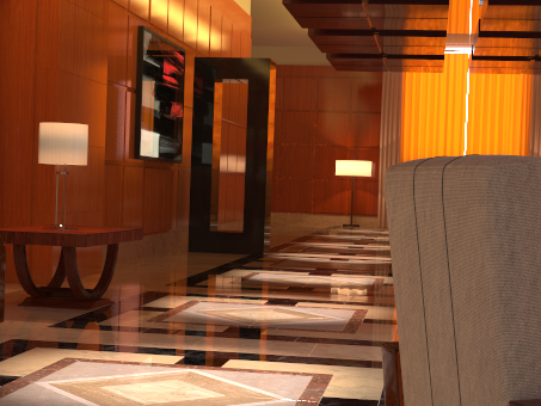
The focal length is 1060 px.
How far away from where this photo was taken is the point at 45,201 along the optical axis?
8788 mm

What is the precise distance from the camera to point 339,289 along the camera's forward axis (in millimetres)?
9308

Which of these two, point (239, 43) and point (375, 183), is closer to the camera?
point (239, 43)

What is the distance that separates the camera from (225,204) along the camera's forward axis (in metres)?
16.8

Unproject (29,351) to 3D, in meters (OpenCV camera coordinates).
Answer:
(-1.24, 0.76, 5.41)

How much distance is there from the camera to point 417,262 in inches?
79.8

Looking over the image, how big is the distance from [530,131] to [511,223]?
2309 centimetres

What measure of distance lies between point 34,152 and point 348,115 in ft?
54.3

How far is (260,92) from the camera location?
13411 mm

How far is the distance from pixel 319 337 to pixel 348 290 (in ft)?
9.65

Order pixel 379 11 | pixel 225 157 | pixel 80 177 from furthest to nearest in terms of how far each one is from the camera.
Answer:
1. pixel 225 157
2. pixel 379 11
3. pixel 80 177

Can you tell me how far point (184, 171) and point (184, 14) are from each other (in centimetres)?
203

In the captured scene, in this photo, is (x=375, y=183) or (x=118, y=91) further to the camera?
(x=375, y=183)

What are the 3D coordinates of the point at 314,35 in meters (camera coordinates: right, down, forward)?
(0.70, -2.65, 16.76)

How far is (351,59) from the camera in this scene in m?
19.7

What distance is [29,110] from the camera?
8.77m

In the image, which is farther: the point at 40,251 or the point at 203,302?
the point at 40,251

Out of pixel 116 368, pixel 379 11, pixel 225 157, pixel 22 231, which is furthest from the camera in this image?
pixel 225 157

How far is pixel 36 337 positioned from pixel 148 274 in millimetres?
4255

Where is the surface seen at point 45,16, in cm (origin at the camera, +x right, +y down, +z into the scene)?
(-186, -154, 877)

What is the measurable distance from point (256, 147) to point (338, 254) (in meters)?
1.88

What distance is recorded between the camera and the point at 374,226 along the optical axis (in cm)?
2481

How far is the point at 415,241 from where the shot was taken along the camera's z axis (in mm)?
2029
